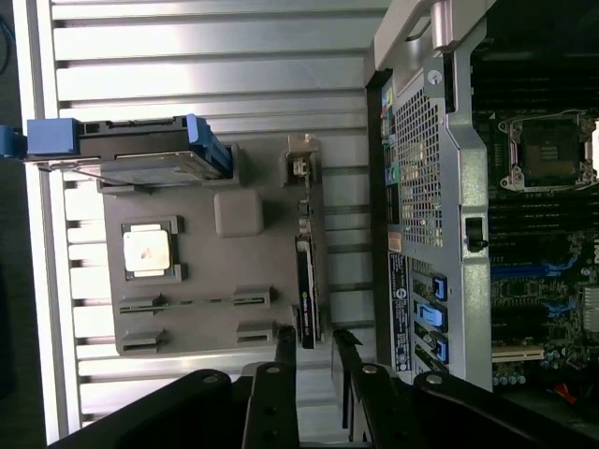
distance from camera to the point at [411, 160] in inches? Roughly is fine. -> About 11 in
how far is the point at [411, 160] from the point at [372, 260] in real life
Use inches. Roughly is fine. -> About 5 in
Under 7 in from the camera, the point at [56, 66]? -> No
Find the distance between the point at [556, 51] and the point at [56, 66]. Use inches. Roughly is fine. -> About 19 in
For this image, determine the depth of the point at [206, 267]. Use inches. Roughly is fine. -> About 14 in
